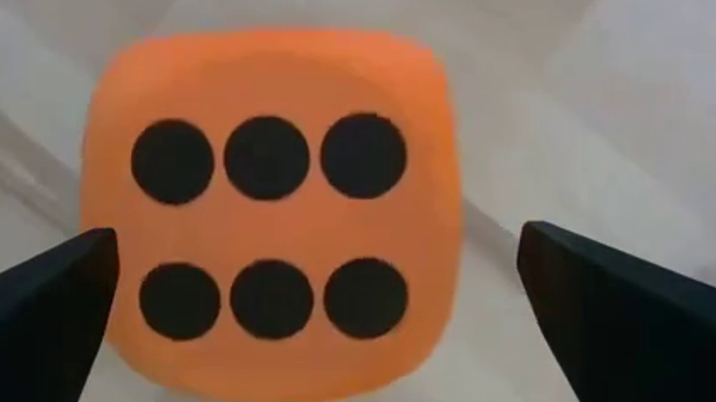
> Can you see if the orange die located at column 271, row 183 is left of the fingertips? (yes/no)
yes
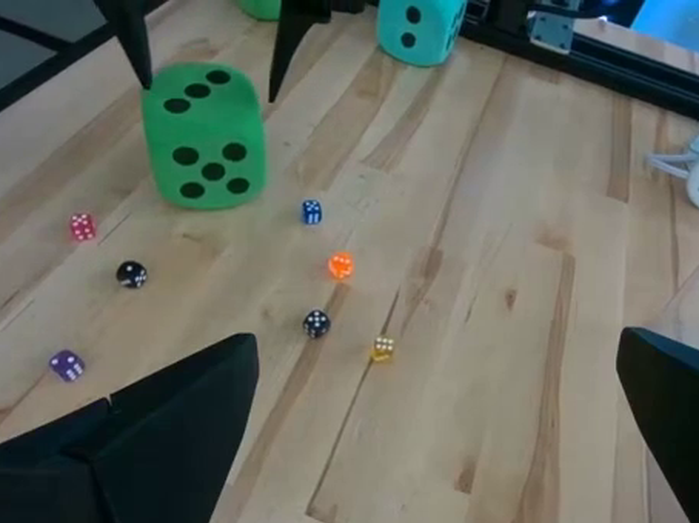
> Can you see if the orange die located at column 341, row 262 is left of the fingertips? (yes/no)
yes
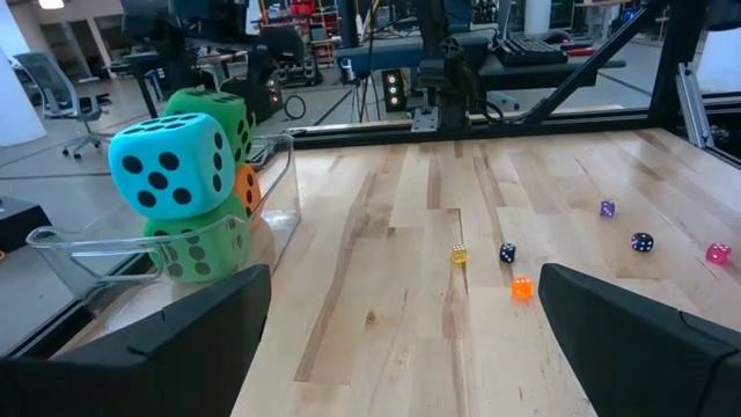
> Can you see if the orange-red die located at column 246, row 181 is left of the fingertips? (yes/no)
yes
